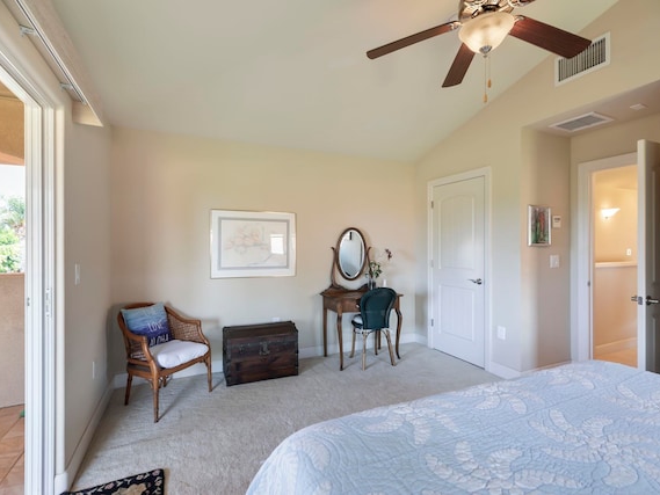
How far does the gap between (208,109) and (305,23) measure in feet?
3.92

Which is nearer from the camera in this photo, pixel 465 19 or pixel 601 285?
pixel 465 19

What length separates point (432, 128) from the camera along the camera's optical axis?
144 inches

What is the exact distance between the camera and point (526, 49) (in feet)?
9.06

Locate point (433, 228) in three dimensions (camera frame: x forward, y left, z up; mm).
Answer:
(4073, -1266, 230)

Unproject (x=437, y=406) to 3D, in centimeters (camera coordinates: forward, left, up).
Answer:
(122, -40, -58)

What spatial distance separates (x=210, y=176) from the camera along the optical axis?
10.8 ft

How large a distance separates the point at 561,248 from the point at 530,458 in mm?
3010

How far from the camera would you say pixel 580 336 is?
333 cm

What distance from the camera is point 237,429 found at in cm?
229

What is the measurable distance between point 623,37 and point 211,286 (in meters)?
3.92

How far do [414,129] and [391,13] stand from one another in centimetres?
153

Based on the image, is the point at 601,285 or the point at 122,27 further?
the point at 601,285

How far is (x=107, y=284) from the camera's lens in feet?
9.11

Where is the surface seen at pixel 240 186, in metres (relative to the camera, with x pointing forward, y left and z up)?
(3.43, 0.94, 0.64)

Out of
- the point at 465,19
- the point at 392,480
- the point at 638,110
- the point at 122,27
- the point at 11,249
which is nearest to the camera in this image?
the point at 392,480

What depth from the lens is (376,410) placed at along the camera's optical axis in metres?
1.20

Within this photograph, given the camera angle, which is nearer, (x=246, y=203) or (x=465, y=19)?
(x=465, y=19)

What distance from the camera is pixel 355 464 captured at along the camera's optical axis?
89 centimetres

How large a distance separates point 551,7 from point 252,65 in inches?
88.0

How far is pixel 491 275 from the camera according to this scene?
3.33 m

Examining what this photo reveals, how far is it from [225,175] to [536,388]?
3067 mm

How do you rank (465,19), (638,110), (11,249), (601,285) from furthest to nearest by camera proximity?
(601,285) > (638,110) > (11,249) > (465,19)
